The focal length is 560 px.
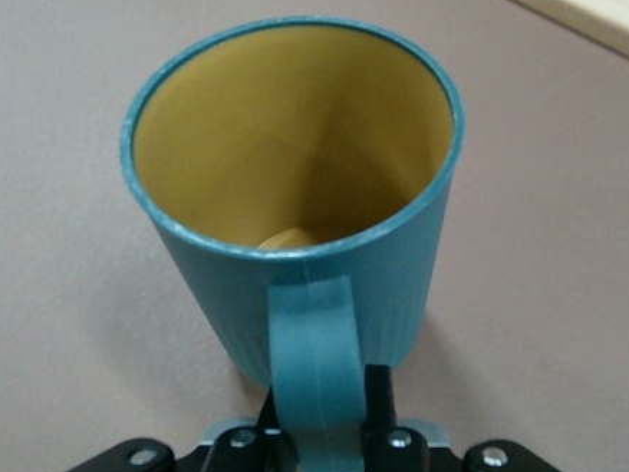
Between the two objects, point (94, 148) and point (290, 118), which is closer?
point (290, 118)

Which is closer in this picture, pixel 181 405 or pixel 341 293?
pixel 341 293

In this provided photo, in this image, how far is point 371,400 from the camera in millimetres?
140

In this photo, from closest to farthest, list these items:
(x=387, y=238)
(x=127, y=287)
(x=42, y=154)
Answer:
(x=387, y=238)
(x=127, y=287)
(x=42, y=154)

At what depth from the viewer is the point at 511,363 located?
0.673ft

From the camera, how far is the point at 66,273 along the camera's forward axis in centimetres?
24.1

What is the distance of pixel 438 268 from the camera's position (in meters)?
0.231

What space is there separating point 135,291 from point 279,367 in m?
0.134

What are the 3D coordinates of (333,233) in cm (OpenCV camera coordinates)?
(0.8, -0.1, 22.4)

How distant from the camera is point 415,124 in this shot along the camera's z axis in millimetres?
160

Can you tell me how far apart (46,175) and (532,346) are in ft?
0.758

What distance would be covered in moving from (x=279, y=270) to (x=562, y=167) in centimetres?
19.9

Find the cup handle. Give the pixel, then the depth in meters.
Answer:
(318, 370), 0.115 meters

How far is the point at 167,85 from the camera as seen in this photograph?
0.474ft

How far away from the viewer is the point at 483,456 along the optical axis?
0.362 feet

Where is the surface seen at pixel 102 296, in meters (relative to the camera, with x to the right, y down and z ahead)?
(-0.084, 0.024, 0.233)

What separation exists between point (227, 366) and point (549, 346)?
12.2 centimetres

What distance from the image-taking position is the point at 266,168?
19.2 cm
